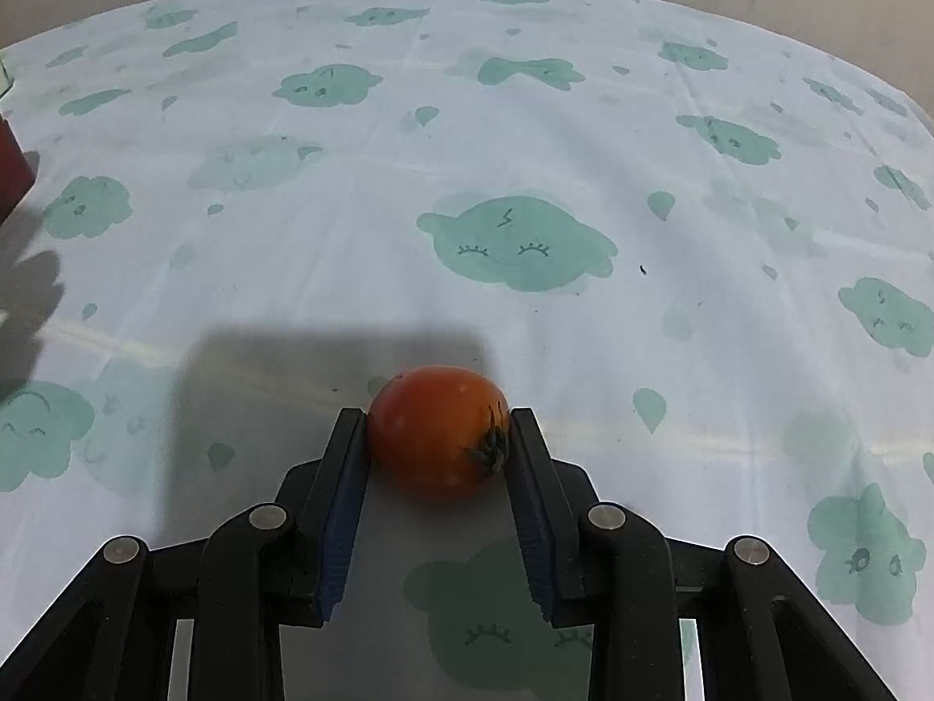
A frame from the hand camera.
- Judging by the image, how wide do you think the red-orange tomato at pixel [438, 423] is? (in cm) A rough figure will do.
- 3 cm
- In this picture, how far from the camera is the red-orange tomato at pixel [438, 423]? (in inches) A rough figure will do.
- 4 in
